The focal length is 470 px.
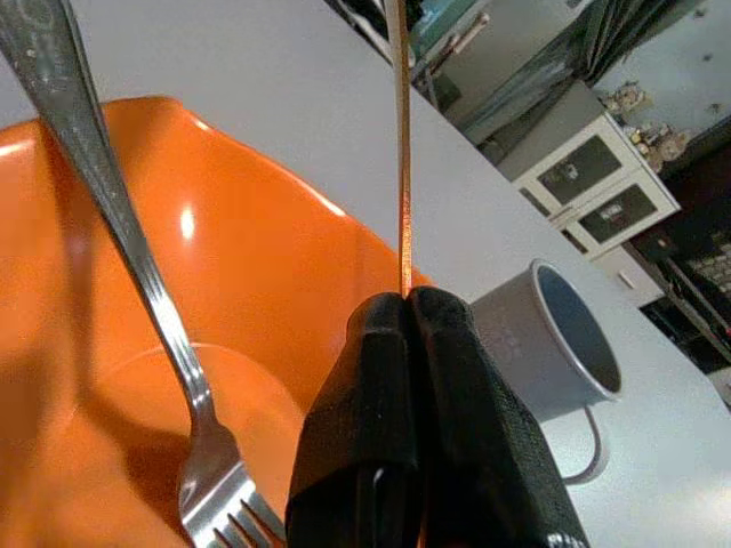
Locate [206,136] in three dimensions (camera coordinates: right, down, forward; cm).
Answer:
(-5.3, -4.4, 14.9)

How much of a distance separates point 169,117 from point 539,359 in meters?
0.192

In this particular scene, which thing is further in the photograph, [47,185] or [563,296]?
[563,296]

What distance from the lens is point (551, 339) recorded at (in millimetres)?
227

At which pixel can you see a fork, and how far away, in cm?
(127, 252), 10.9 cm

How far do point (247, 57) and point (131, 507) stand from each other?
29.2 centimetres

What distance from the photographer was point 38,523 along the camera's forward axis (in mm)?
112

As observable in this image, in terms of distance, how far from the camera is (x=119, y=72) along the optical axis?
0.222 meters

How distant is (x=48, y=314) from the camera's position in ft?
0.404

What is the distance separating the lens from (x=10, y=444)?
11.2 cm

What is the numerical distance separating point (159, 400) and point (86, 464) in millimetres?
26

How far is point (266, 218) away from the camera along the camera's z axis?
0.172 metres

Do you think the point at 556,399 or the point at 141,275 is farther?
the point at 556,399

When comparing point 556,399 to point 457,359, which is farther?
point 556,399

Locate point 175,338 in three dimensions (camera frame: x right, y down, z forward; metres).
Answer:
(-0.050, 0.017, 0.119)

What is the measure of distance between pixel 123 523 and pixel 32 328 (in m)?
0.058

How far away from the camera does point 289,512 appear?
6.3 centimetres

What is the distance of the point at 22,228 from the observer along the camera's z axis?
0.371 feet
